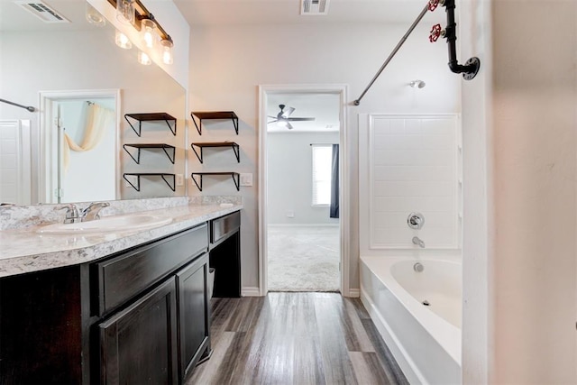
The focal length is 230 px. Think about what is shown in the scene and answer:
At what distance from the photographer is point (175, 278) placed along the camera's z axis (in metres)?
0.99

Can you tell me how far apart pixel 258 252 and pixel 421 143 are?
1.83m

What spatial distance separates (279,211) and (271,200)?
33cm

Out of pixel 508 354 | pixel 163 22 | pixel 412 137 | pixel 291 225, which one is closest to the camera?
pixel 508 354

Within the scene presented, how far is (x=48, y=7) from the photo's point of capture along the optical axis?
3.40 ft

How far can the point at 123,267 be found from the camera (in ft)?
2.27

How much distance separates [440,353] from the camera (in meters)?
0.98

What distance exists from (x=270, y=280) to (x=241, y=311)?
65 centimetres

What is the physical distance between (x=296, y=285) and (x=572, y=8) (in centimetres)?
237

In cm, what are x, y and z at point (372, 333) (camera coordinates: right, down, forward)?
(58, 97, 157)

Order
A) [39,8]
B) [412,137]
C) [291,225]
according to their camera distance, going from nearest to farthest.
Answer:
[39,8] → [412,137] → [291,225]

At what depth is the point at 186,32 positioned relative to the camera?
2.10 metres

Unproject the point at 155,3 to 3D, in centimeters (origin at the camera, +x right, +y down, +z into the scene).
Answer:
(-98, -140, 169)

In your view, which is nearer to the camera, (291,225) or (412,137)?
(412,137)

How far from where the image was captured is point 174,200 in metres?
1.96

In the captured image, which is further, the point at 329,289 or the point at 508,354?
the point at 329,289

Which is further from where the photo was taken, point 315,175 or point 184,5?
point 315,175

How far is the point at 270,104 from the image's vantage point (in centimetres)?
377

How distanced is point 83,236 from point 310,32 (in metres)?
2.31

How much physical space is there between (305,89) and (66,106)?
1.69m

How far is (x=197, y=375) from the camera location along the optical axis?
1.23 metres

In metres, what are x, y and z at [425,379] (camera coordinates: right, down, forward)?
(0.64, 0.87, 1.07)

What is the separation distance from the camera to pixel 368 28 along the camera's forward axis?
211 cm
